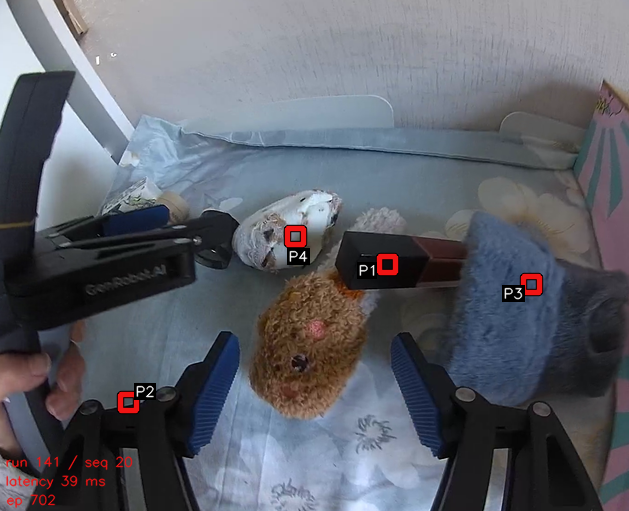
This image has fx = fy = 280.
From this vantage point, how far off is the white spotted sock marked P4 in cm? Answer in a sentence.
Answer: From the viewpoint of this photo, the white spotted sock marked P4 is 18.3 cm away.
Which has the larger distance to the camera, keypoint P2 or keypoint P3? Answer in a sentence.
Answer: When keypoint P2 and keypoint P3 are compared by camera distance, the farther is keypoint P2.
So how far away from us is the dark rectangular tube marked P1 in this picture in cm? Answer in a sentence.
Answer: The estimated depth of the dark rectangular tube marked P1 from the camera is 12.8 cm.
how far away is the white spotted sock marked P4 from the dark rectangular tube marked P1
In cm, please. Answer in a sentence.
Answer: The vector from the dark rectangular tube marked P1 to the white spotted sock marked P4 has a length of 7.4 cm.
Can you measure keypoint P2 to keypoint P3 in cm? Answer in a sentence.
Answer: As the crow flies, keypoint P2 to keypoint P3 is 26.2 cm.
